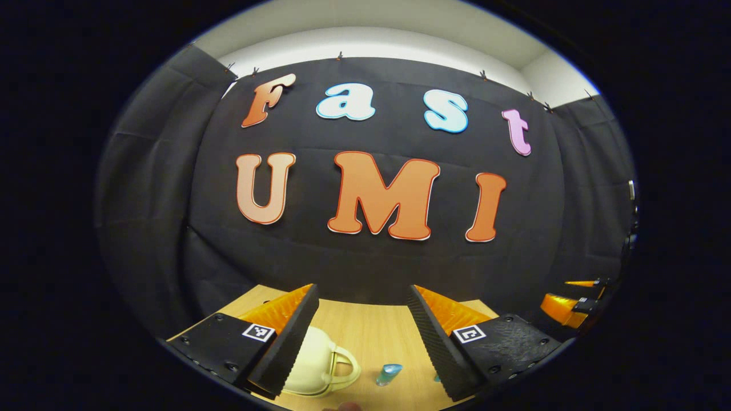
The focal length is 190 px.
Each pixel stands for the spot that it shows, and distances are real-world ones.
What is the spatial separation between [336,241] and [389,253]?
20.9cm

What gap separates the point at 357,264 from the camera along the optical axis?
68.4cm

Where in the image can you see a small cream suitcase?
(311, 366)

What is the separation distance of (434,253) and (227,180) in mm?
967

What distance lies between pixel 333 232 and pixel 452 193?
18.98 inches

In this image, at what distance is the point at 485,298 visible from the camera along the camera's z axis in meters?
0.648

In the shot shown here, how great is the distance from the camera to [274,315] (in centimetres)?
8.4

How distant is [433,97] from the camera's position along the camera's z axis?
61.0 centimetres

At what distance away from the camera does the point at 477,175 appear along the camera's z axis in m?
0.614

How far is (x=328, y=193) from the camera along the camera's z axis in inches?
26.31

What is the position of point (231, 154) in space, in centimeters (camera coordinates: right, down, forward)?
(-63.2, -29.0, 66.0)

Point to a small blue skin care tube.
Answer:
[388,374]

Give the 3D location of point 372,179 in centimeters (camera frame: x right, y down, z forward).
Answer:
(2.8, -11.8, 64.7)

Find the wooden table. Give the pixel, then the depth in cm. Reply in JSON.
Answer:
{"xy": [371, 326], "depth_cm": 51.6}

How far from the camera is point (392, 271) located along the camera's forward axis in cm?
67.8

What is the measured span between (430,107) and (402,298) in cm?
93.0

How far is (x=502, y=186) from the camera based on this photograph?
1.980ft
